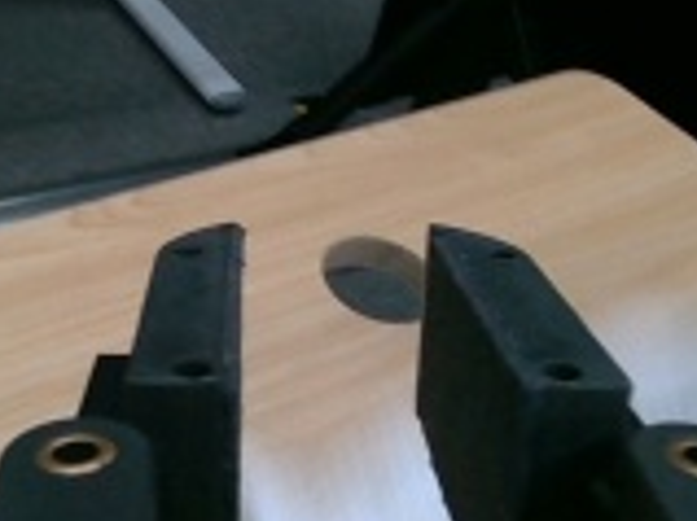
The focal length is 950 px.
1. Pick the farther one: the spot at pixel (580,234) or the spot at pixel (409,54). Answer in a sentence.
The spot at pixel (409,54) is further away.
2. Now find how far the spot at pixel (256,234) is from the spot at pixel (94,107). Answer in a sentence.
They're about 115.0 cm apart.
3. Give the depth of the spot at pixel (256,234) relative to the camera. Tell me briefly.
39.3 cm, roughly.
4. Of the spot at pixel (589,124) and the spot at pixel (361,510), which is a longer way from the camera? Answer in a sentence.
The spot at pixel (589,124) is deeper.
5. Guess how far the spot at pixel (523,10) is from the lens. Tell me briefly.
Around 135.1 cm.
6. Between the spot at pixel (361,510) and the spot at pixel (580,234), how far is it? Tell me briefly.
20.4 cm
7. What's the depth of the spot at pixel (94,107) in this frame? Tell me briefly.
Somewhere near 146.0 cm.
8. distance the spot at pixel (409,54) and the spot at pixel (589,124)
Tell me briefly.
Just about 85.6 cm.
